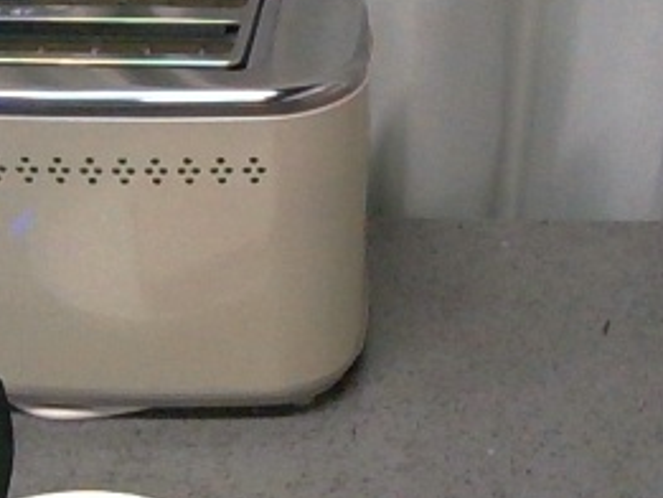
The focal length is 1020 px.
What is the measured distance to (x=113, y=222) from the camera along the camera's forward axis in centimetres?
43.0

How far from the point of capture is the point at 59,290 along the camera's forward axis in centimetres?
45.2

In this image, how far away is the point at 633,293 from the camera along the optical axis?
0.593 m

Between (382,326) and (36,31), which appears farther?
(382,326)

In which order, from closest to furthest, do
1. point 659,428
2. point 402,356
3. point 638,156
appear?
point 659,428
point 402,356
point 638,156

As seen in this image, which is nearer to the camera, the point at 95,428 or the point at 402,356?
the point at 95,428

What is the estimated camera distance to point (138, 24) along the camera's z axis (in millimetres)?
453

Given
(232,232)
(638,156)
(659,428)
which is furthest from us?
(638,156)

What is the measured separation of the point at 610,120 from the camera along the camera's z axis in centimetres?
63.7

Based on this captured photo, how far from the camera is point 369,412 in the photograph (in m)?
0.509

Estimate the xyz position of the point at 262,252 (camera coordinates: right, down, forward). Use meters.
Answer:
(-0.030, 0.001, 0.440)

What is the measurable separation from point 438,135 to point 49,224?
291 millimetres

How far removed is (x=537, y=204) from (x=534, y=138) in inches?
1.96

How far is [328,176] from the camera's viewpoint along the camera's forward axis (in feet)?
1.409

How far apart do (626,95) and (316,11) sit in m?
0.244

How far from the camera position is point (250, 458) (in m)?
0.486

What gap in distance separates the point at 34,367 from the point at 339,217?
163 mm

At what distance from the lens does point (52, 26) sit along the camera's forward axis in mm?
450

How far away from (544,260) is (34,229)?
0.319m

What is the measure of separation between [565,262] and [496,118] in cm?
10.8

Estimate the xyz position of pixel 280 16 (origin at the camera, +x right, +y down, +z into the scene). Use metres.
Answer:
(-0.023, -0.107, 0.459)

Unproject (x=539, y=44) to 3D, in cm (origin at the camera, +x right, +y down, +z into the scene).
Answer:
(13.2, -13.0, 63.6)
